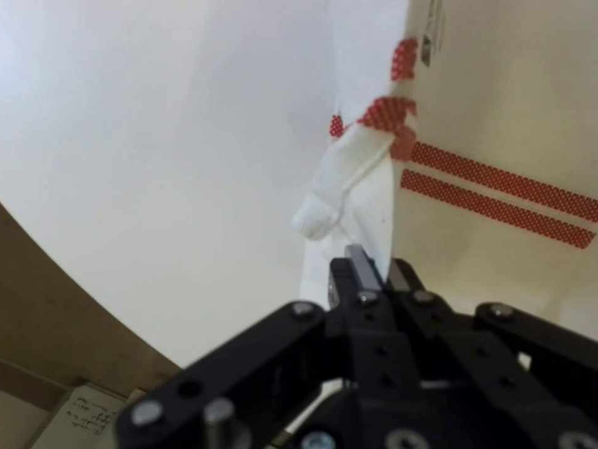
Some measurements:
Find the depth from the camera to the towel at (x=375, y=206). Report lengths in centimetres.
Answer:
About 15.6 cm.
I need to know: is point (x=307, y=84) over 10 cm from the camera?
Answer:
Yes.
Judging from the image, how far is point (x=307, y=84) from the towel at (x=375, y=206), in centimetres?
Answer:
About 9.6 cm.
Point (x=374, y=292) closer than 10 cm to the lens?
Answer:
No.
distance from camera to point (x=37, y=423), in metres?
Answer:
About 1.421 m.
